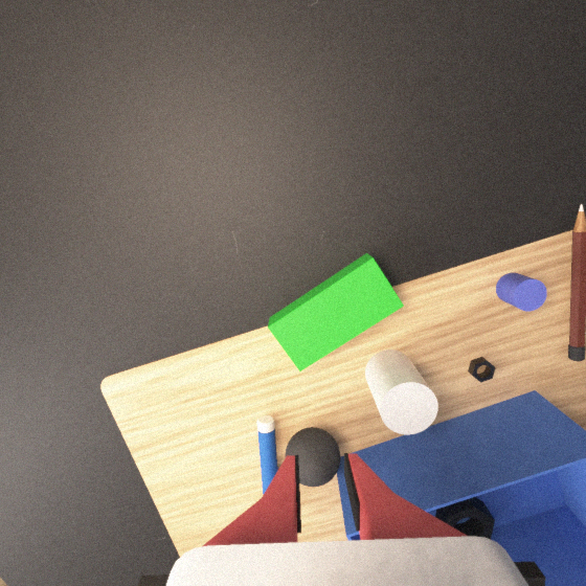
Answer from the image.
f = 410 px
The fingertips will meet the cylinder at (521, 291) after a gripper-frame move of 5.8 inches right, 2.0 inches up and 4.8 inches forward.
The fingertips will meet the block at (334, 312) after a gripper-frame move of 0.7 inches right, 1.4 inches up and 4.9 inches forward.
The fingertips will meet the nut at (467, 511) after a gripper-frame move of 5.0 inches right, 5.1 inches down and 5.2 inches forward.
